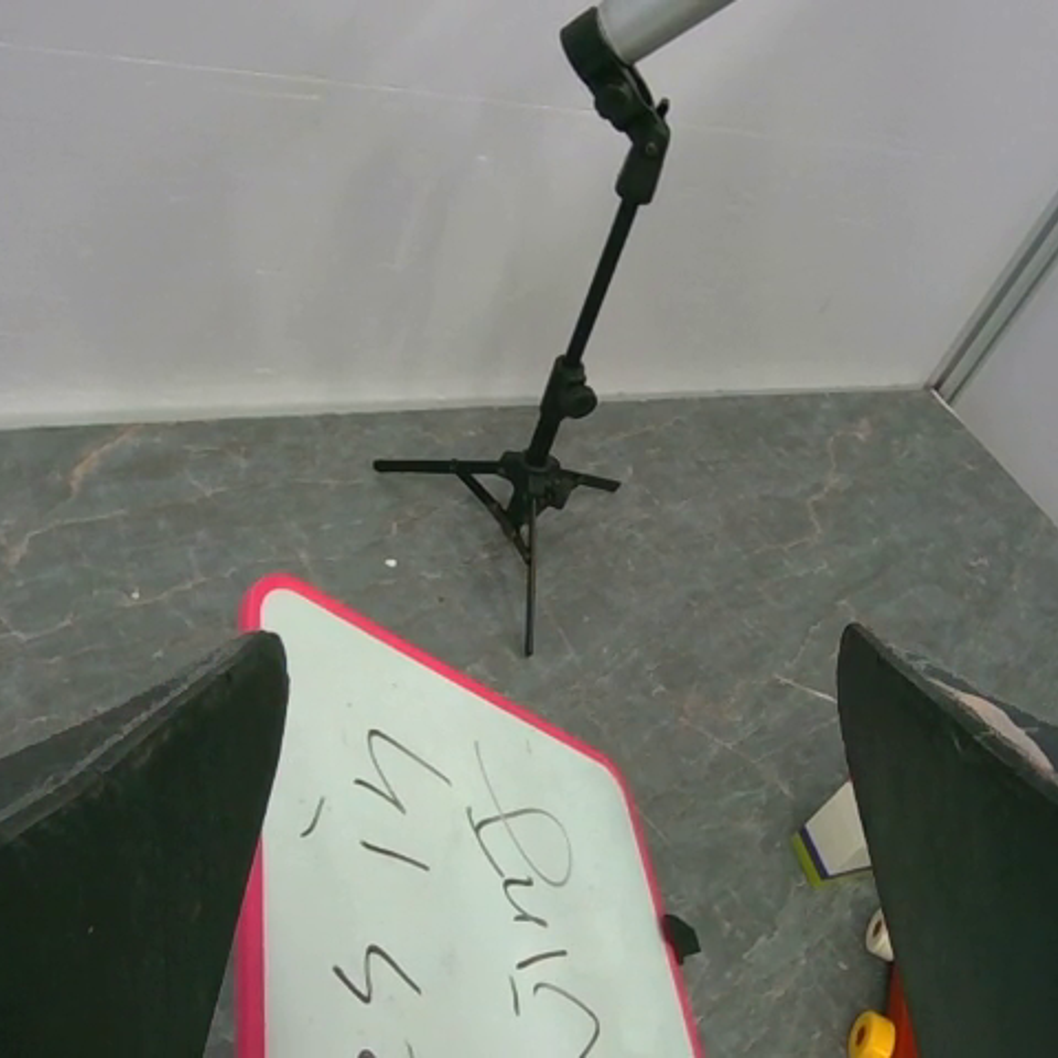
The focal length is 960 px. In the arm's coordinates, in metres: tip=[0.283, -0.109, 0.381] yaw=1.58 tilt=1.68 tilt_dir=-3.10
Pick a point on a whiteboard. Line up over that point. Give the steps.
Whiteboard: at (448, 926)
Where the gripper would land: below the image
Gap right in the image ≈ 0.018 m
Gap up in the image ≈ 0.055 m
Image right, in the arm's axes = (cos(yaw), sin(yaw)) = (cos(1.58), sin(1.58)) = (-0.009, 1.000)
Image up, in the arm's axes = (-sin(yaw), cos(yaw)) = (-1.000, -0.009)
Move = gap right · image right + gap up · image up = 0.018 · (-0.009, 1.000) + 0.055 · (-1.000, -0.009) = (-0.055, 0.018) m
Goal = tip + move = (0.283, -0.109) + (-0.055, 0.018) = (0.228, -0.091) m
Distance to move = √((-0.055)² + 0.018²) = 0.058 m
Already lined up (within 0.02 m)? 0.058 ≥ 0.02, so no
